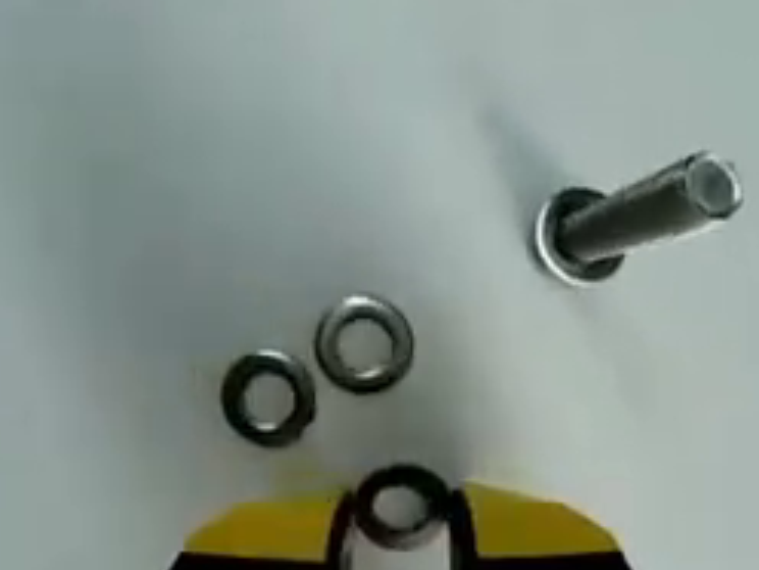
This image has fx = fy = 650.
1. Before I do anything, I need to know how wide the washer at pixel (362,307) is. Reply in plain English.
The estimated width of the washer at pixel (362,307) is 19 mm.
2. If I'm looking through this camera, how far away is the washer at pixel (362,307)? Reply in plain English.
The washer at pixel (362,307) lies at roughly 125 mm from the camera.
